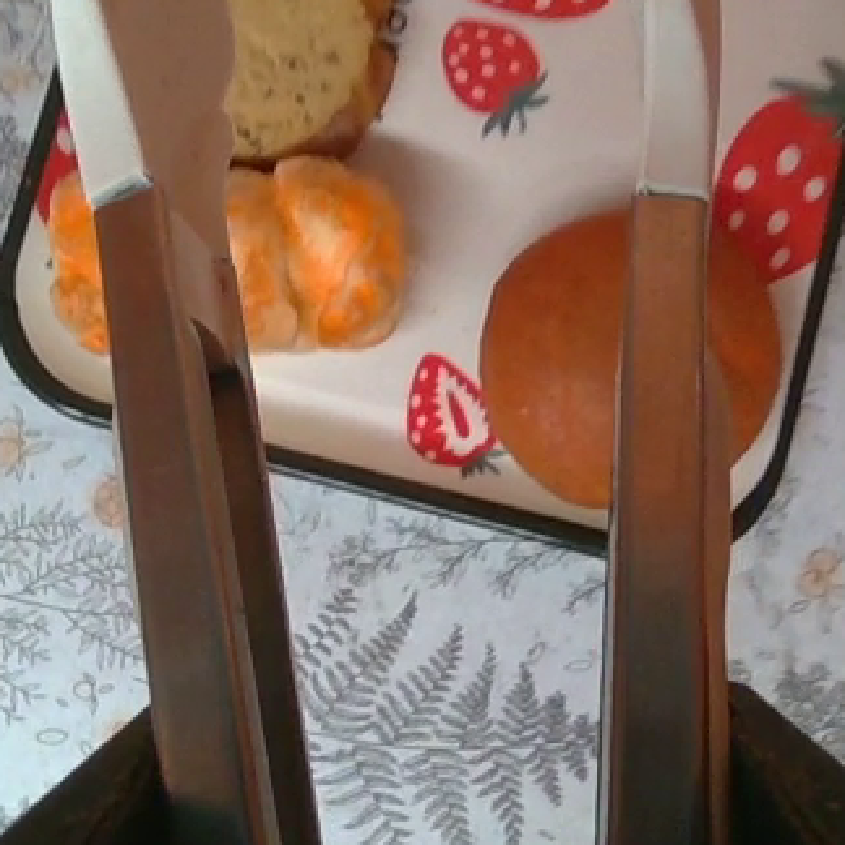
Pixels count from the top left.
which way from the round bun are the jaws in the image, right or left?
left
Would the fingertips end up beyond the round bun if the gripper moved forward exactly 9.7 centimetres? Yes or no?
no
